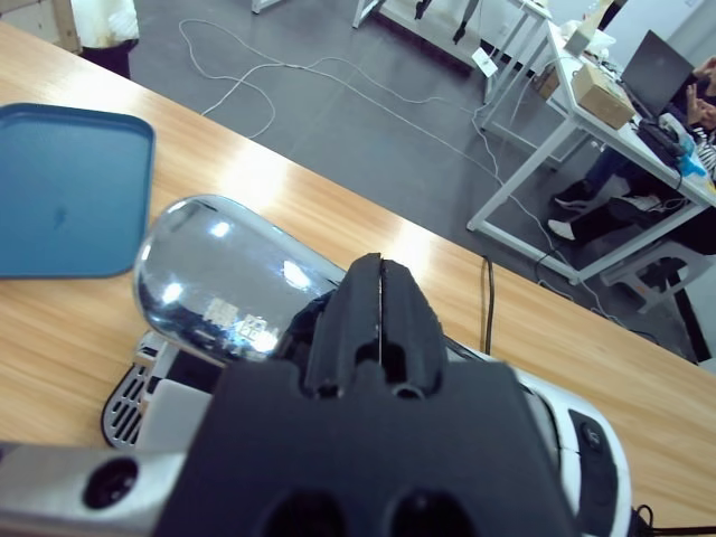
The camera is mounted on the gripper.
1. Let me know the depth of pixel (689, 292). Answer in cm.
Approximately 230.6 centimeters.
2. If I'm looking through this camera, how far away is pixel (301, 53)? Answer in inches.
Approximately 84.6 inches.
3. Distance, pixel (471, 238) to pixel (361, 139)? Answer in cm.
Approximately 84.1 centimeters.
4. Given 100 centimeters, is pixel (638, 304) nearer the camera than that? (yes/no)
No.
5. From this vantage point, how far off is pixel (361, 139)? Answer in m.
Approximately 1.902 meters.
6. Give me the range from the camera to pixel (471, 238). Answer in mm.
Approximately 1810 millimeters.
